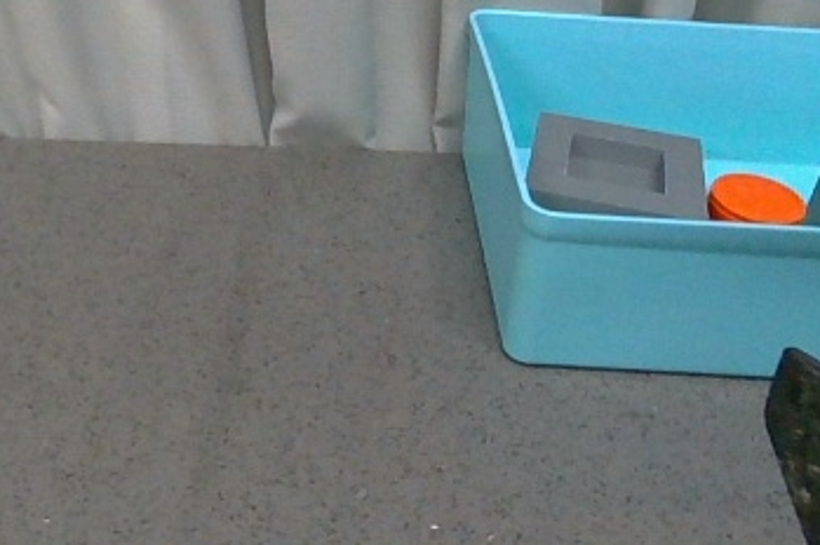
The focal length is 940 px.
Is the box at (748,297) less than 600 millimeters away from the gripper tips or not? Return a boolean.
True
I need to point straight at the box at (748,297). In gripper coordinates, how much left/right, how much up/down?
Right 216 millimeters / down 189 millimeters
